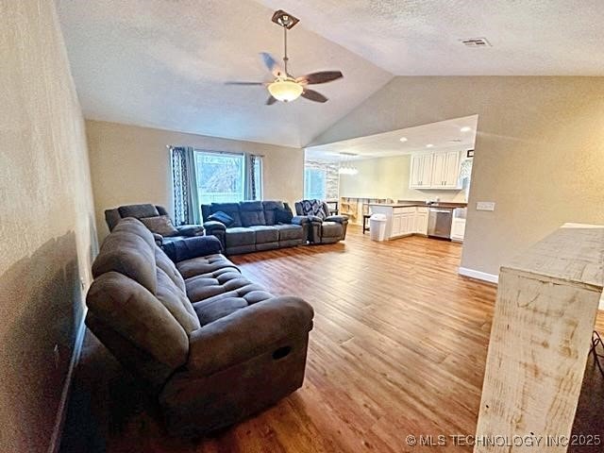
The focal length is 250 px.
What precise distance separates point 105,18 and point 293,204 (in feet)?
17.0

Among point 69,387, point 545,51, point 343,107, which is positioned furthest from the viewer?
point 343,107

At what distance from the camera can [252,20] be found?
288 cm

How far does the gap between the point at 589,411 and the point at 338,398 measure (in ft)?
4.81

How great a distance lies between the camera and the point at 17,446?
83cm

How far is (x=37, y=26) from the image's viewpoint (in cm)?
152

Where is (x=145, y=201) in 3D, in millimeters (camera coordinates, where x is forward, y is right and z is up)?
(5066, -3141, 503)

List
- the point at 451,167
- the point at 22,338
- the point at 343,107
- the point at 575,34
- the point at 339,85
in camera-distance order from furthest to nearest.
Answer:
the point at 451,167
the point at 343,107
the point at 339,85
the point at 575,34
the point at 22,338

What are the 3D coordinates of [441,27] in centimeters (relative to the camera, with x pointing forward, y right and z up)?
(231, 127, 182)

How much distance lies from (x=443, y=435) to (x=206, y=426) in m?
1.22

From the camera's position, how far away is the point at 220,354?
44.5 inches

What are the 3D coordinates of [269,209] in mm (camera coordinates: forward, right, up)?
(5836, -754, 383)

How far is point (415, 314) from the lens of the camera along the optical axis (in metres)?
2.60

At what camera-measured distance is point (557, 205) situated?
9.95 feet

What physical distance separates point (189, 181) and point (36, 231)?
450 cm

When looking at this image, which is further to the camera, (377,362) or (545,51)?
(545,51)

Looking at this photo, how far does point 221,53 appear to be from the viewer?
3.29 metres

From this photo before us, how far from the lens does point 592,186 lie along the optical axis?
9.23 ft

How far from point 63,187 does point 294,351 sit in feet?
6.85

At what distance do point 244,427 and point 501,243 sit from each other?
3.85 meters

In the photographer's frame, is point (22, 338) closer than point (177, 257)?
Yes

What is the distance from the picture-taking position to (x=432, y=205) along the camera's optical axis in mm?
6781

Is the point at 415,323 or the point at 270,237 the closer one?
the point at 415,323
